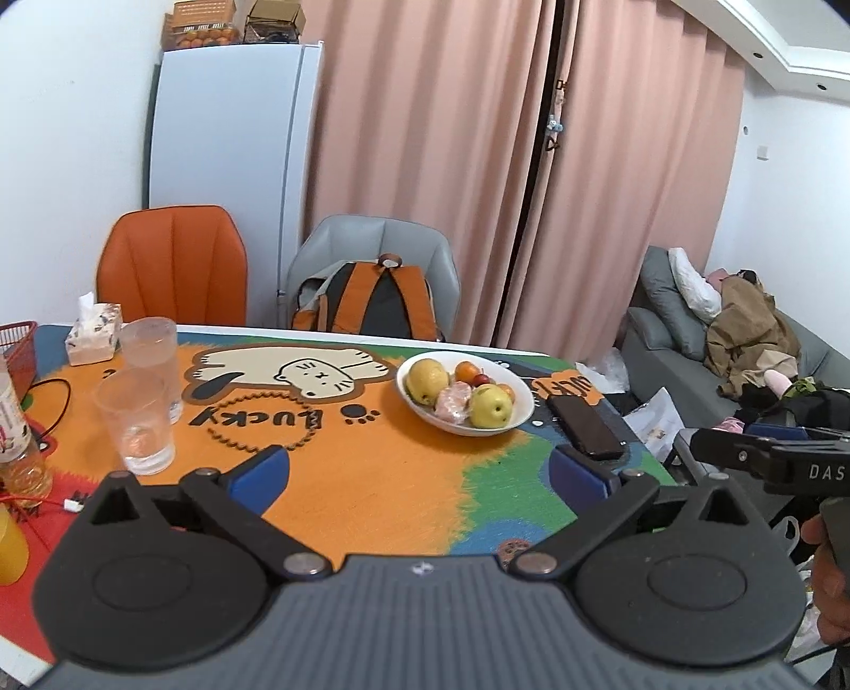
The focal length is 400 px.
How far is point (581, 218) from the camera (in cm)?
180.3
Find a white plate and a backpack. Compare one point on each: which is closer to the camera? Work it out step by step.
White plate: pixel (524, 406), depth ≈ 57.5 cm
Backpack: pixel (358, 298), depth ≈ 97.0 cm
Depths: 57.5 < 97.0
Closer: white plate
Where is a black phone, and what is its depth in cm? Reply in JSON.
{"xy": [585, 430], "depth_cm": 57.3}
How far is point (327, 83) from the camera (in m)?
1.335
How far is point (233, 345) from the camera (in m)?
0.642
